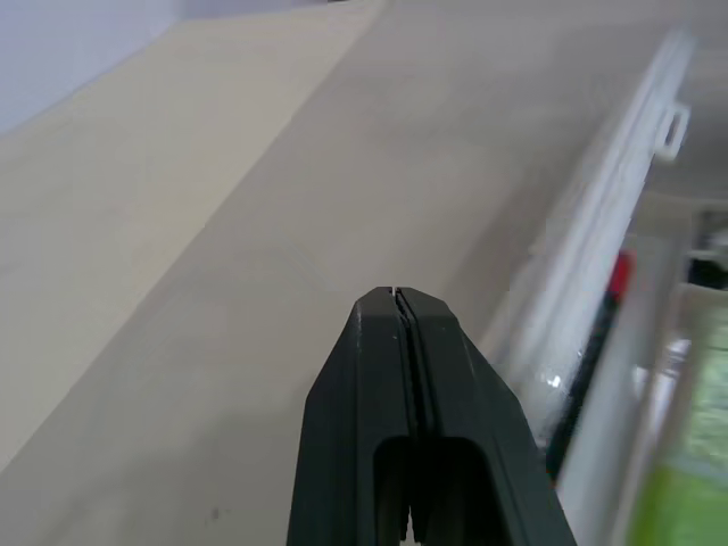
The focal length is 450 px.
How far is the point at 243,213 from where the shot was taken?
0.306 metres

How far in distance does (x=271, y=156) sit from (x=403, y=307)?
0.303m

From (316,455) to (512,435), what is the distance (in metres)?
0.026

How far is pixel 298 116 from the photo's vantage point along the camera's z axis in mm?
392

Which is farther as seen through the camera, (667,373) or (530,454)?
(667,373)

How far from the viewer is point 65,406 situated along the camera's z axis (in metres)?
0.214

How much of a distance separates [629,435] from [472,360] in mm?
116

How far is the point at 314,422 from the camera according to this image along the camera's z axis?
63 mm

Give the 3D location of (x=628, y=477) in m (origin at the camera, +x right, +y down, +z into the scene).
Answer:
(0.084, 0.064, 0.141)

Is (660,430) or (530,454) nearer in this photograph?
(530,454)

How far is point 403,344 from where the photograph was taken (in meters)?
0.072

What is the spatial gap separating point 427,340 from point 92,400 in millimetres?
207

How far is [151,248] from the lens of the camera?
0.972 feet

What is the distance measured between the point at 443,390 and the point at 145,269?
265 millimetres

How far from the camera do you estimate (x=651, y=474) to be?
0.452 feet

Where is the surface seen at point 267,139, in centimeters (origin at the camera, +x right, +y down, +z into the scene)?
(-8.0, -11.4, 37.6)

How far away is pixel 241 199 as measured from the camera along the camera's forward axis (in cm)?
32.0

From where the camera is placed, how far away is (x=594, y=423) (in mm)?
150

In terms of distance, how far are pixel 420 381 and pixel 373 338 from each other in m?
0.010

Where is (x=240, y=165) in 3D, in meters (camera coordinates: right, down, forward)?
(-0.097, -0.087, 0.355)
